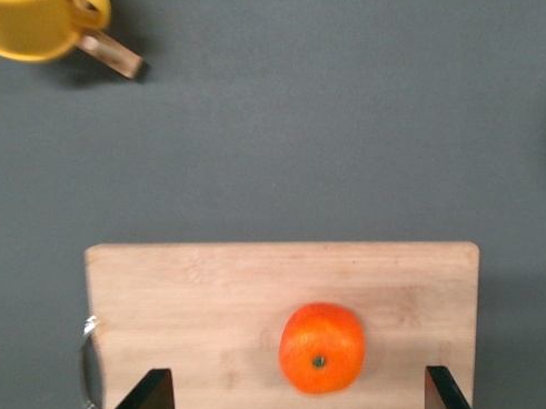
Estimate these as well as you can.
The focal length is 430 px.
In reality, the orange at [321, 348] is 6.5 cm wide.
